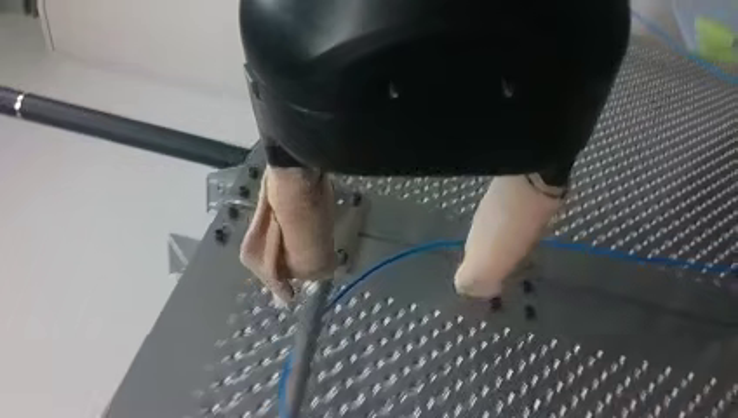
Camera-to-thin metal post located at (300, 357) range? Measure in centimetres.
Around 25.8 cm.
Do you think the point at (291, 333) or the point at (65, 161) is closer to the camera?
The point at (291, 333).
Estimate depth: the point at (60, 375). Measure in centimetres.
Around 107.3 cm.
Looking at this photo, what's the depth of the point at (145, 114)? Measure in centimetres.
Around 166.1 cm.
